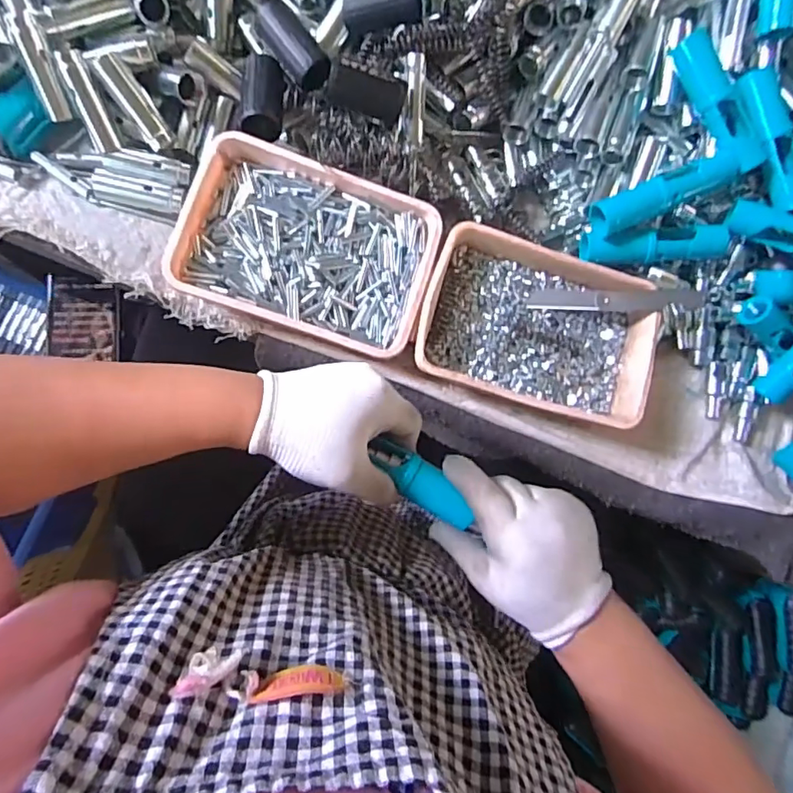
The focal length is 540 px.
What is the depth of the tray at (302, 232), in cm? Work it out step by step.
Edge pixels: (184, 201), (424, 295)
True size ≈ 21.4 cm
Size in pixels = √((424 - 184)² + (295 - 201)²) = 258 px
Distance from the camera = focal length · true size / size in pixels = 540 · 21.4 / 258 = 44.8 cm
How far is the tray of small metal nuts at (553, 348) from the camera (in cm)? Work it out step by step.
Edge pixels: (426, 293), (653, 369)
True size ≈ 20.9 cm
Size in pixels = √((653 - 426)² + (369 - 293)²) = 239 px
Distance from the camera = focal length · true size / size in pixels = 540 · 20.9 / 239 = 47.2 cm
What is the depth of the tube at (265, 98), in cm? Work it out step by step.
Edge pixels: (266, 54), (258, 138)
True size ≈ 6.9 cm
Size in pixels = √((266 - 258)² + (138 - 54)²) = 84 px
Distance from the camera = focal length · true size / size in pixels = 540 · 6.9 / 84 = 44.4 cm
